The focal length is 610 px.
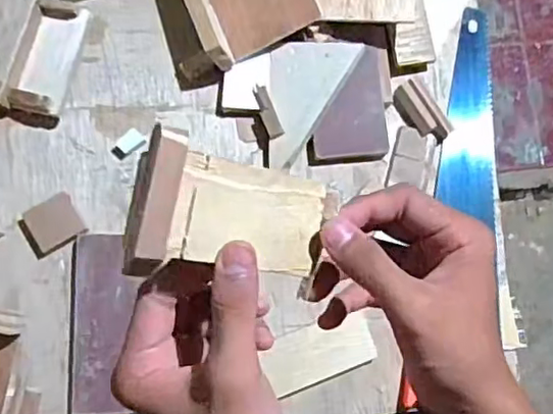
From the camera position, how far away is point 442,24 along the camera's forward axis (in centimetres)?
76.6

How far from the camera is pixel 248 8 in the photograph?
2.402 feet

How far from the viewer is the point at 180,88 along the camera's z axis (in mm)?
748

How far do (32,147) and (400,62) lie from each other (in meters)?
0.433

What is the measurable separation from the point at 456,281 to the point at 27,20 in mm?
598

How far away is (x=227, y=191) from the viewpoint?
0.960 ft

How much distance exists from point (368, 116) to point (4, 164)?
0.412 m

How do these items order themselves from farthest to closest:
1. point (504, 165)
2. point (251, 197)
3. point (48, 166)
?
point (504, 165) > point (48, 166) > point (251, 197)

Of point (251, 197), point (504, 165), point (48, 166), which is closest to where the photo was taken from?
point (251, 197)

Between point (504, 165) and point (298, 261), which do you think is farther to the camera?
point (504, 165)

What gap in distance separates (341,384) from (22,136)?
45.7cm

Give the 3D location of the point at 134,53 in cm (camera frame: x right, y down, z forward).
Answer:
(-16.1, -17.7, 74.6)

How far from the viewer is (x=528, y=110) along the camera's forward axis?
4.613 ft

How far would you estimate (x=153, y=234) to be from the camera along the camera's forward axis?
0.862 ft

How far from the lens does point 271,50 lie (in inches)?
28.62

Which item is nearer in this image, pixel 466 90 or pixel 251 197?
pixel 251 197

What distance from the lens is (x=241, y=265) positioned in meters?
0.288

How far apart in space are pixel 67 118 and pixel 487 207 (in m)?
0.504

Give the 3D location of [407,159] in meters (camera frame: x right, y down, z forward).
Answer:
(0.164, -0.058, 0.742)

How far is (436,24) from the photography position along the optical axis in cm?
76.2

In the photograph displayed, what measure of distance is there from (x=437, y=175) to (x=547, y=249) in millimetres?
863

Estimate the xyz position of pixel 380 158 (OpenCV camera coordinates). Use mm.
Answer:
(128, -58, 736)
